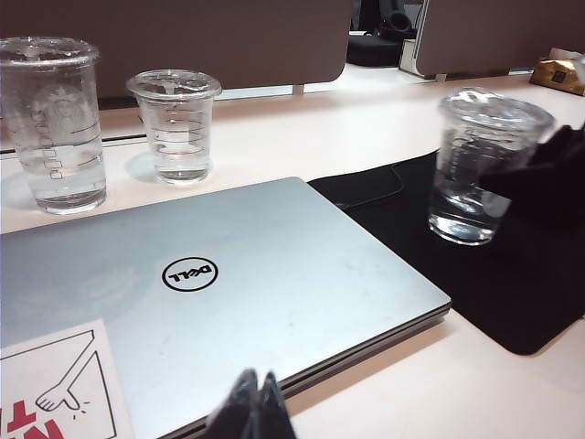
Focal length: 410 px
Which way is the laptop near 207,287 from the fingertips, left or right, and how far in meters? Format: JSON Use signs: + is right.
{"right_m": -0.059}
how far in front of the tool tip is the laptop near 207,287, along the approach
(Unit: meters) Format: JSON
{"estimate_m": 0.173}
